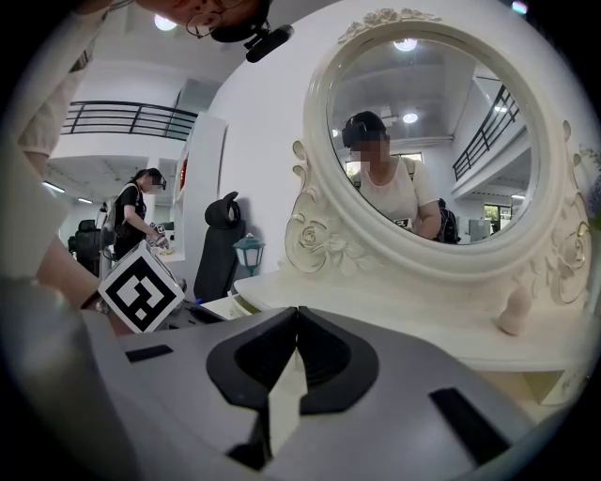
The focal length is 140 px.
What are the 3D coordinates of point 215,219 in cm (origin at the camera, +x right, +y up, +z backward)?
(-44.2, 9.2, -64.8)

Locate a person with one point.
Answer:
(136, 212)

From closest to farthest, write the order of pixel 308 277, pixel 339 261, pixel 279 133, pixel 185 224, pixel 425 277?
pixel 425 277, pixel 339 261, pixel 308 277, pixel 279 133, pixel 185 224

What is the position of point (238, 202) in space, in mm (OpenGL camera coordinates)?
(-338, 185, -700)

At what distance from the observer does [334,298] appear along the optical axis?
236 millimetres

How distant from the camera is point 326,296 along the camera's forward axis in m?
0.242

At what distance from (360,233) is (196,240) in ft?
3.341

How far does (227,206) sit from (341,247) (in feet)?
1.751

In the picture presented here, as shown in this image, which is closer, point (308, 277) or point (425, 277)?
point (425, 277)

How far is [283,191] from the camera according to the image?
1.569 feet

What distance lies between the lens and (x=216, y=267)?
0.583 m

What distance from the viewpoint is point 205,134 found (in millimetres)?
787

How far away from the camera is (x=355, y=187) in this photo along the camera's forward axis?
0.784 feet

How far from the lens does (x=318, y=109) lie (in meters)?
0.266

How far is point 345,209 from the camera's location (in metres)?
0.243

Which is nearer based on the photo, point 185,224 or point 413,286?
point 413,286

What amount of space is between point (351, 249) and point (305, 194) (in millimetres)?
150

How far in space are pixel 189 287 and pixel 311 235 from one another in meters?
1.009
